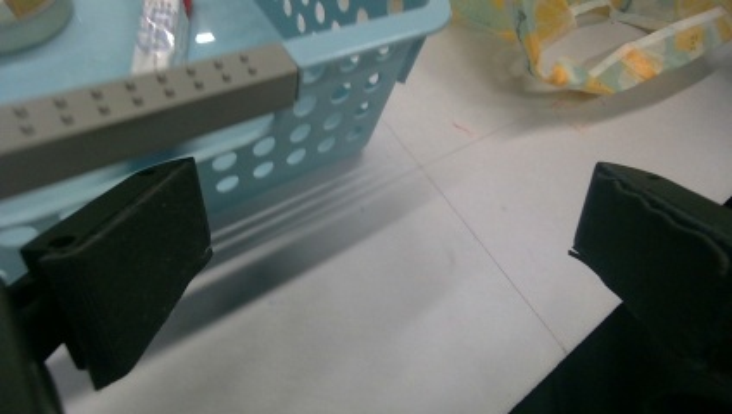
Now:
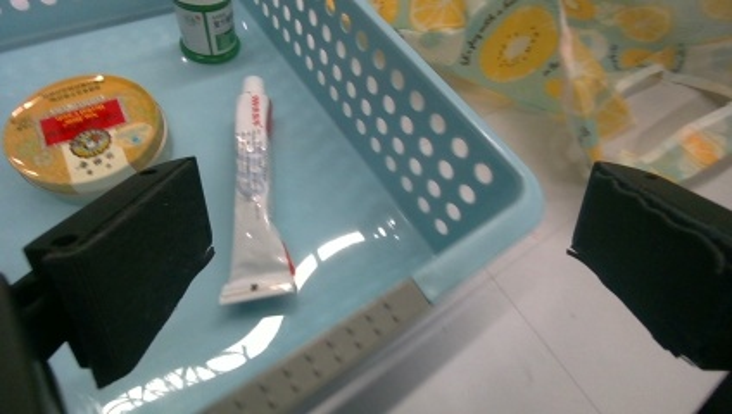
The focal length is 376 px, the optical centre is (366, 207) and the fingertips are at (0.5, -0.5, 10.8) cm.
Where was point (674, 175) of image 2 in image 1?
[613, 87]
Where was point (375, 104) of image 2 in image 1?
out of view
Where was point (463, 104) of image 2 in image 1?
out of view
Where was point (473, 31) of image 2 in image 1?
out of view
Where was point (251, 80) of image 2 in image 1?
out of view
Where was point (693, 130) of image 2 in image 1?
[633, 48]
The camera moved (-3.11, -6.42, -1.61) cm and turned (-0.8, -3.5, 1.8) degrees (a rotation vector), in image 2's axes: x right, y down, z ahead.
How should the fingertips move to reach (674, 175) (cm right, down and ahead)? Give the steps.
Match in image 1: (613, 87)
Lens distortion: small
Without the rotation = (613, 87) rotated by (0.8, 3.5, -1.8) degrees = (644, 67)
Parallax in y = 67 − 175 = -108 px
Pixels from centre = 67 − 207 = -140 px
Depth = (focal length × move down − pixels from centre × move ahead) ÷ parallax = (376 × (-6.42) − (-140) × (-1.61)) ÷ (-108) = (-2413.92 − 225.4) ÷ (-108) = -2639.32 ÷ (-108) = 24.4 cm
Right of the camera ≈ 20.2 cm
Down from the camera ≈ -2.1 cm
From the fingertips = (right, down, depth) − fingertips = (20.2, -2.1, 24.4) − (0.5, -0.5, 10.8) = (19.7, -1.6, 13.6) cm
Would the fingertips close on that exact spot? no
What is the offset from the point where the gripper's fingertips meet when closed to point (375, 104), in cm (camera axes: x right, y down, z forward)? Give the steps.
Match in image 1: out of view, so can't triangulate
Estimated depth ≈ 19.5 cm
Right of the camera = (x − centre x) × depth ÷ focal length = (375 − 366) × 19.5 ÷ 376 = 0.5 cm
Down from the camera = (y − centre y) × depth ÷ focal length = (104 − 207) × 19.5 ÷ 376 = -5.3 cm
From the fingertips = (right, down, depth) − fingertips = (0.5, -5.3, 19.5) − (0.5, -0.5, 10.8) = (0.0, -4.8, 8.7) cm
Would the fingertips close on that exact spot? no
